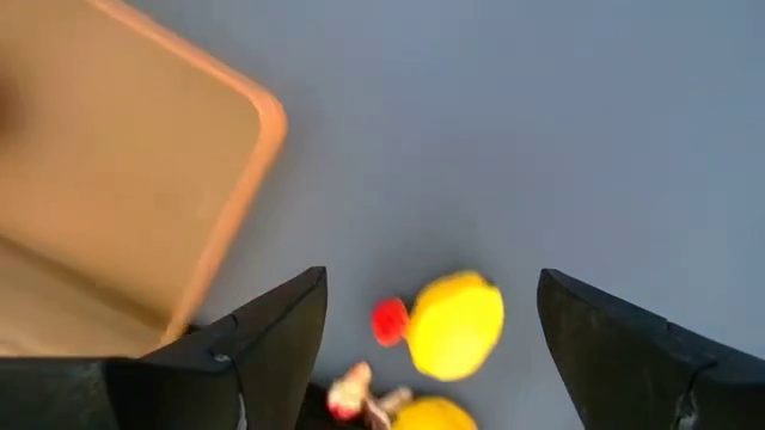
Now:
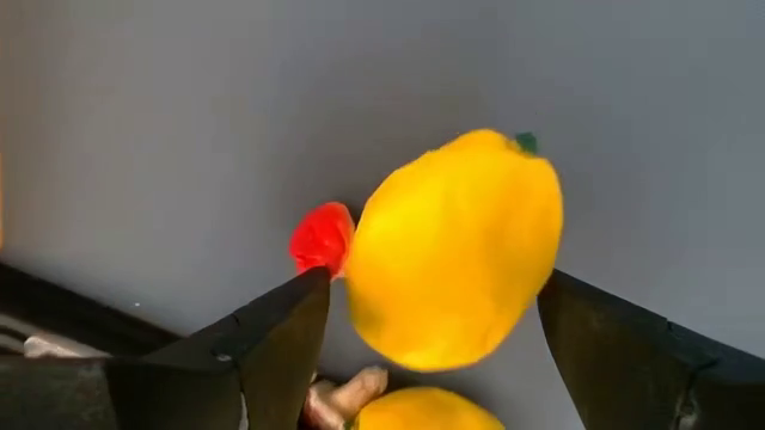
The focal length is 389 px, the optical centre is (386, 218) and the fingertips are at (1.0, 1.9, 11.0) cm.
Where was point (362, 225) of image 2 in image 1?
[416, 317]
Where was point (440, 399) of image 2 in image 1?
[443, 405]
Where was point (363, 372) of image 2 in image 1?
[398, 387]
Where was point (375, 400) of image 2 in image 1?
[408, 402]
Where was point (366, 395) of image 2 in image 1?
[403, 400]
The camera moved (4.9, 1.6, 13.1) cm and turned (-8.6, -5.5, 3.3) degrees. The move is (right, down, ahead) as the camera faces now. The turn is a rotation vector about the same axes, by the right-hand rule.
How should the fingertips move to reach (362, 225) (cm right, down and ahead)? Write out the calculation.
Match in image 1: (416, 317)
Lens distortion: small
Without the rotation = (416, 317) rotated by (8.6, 5.5, -3.3) degrees = (457, 255)
Disparity in x = 457 − 362 = 95 px
Pixels from centre = 457 − 386 = 71 px
Depth = (focal length × move right − pixels from centre × move ahead) ÷ disparity = (389 × 4.9 − 71 × 13.1) ÷ 95 = (1906.1 − 930.1) ÷ 95 = 976 ÷ 95 = 10.3 cm
Right of the camera = (x − centre x) × depth ÷ focal length = (362 − 386) × 10.3 ÷ 389 = -0.6 cm
Down from the camera = (y − centre y) × depth ÷ focal length = (225 − 218) × 10.3 ÷ 389 = 0.2 cm
Offset = (right, down, depth) − fingertips = (-0.6, 0.2, 10.3) − (1.0, 1.9, 11.0) = (-1.6, -1.7, -0.7) cm
Would closing now pinch that exact spot? no
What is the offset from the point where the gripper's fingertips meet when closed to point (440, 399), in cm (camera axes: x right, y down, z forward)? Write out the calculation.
Match in image 1: (443, 405)
Lens distortion: small
Without the rotation = (443, 405) rotated by (8.6, 5.5, -3.3) degrees = (486, 336)
Disparity in y = 336 − 399 = -63 px
Pixels from centre = 336 − 218 = 118 px
Depth = (focal length × move down − pixels from centre × move ahead) ÷ disparity = (389 × 1.6 − 118 × 13.1) ÷ (-63) = (622.4 − 1545.8) ÷ (-63) = -923.4 ÷ (-63) = 14.7 cm
Right of the camera = (x − centre x) × depth ÷ focal length = (440 − 386) × 14.7 ÷ 389 = 2.0 cm
Down from the camera = (y − centre y) × depth ÷ focal length = (399 − 218) × 14.7 ÷ 389 = 6.8 cm
Offset = (right, down, depth) − fingertips = (2.0, 6.8, 14.7) − (1.0, 1.9, 11.0) = (1.0, 4.9, 3.7) cm
Would closing now pinch that exact spot? no
